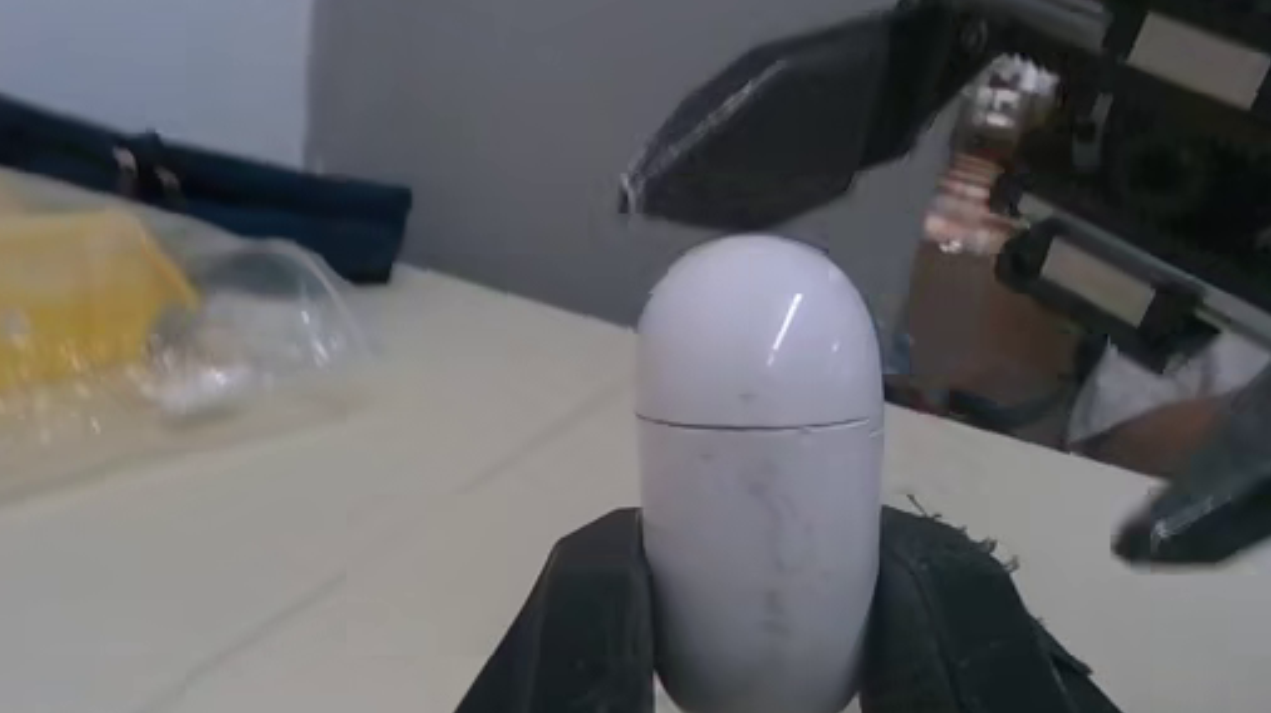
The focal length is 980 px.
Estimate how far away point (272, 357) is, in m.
0.463
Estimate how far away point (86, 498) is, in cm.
33.1
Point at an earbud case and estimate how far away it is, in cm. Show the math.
Position in the image: (757, 480)
Edges: (641, 488), (880, 488)
Apparent span = 880 - 641 = 239 px
Actual span ≈ 1.9 cm
Depth = focal length · actual span / apparent span = 980 · 1.9 / 239 = 7.8 cm
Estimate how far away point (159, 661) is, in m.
0.260
